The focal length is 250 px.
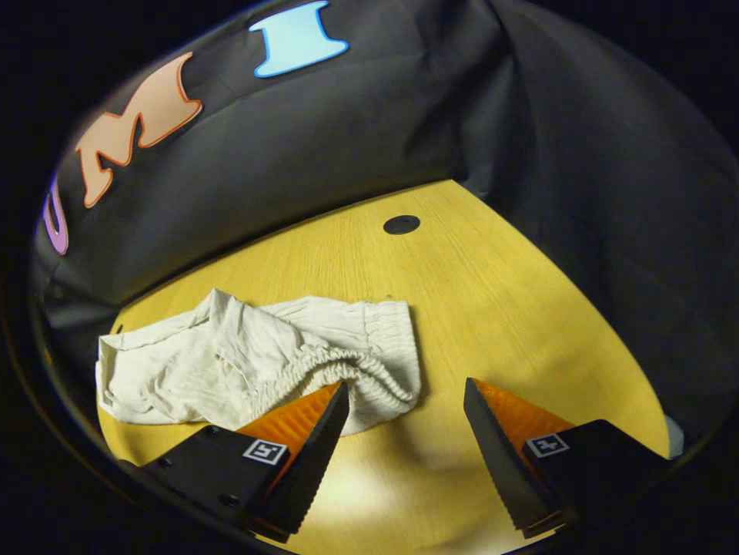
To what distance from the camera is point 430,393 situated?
168 millimetres

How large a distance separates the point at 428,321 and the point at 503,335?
0.071 m

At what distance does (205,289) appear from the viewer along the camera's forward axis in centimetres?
41.0

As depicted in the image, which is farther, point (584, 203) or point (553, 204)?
point (553, 204)

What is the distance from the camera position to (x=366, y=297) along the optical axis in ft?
0.881

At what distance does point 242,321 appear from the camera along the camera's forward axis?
25.9 centimetres

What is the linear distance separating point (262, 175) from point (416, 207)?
0.931 ft

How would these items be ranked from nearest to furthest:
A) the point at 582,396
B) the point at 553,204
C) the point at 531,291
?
the point at 582,396, the point at 531,291, the point at 553,204

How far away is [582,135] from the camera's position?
253 mm

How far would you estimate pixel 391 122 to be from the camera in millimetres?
350

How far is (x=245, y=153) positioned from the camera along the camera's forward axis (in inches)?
13.55

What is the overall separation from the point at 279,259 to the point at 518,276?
1.158 feet

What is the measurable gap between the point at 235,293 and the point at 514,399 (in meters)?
0.397

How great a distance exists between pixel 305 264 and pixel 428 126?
34.7cm

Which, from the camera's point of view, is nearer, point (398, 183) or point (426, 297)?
point (426, 297)

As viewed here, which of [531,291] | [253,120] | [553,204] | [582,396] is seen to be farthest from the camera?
[553,204]

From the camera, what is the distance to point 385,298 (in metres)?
0.259

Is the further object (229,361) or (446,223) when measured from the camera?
(446,223)

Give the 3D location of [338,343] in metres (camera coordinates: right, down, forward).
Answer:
(-0.031, 0.070, 0.225)

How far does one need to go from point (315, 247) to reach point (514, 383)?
0.342 metres

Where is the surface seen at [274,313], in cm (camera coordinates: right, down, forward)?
(-11.6, 4.8, 28.1)

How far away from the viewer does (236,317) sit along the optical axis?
261mm

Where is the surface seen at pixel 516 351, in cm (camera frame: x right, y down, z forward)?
(12.0, 6.9, 16.9)
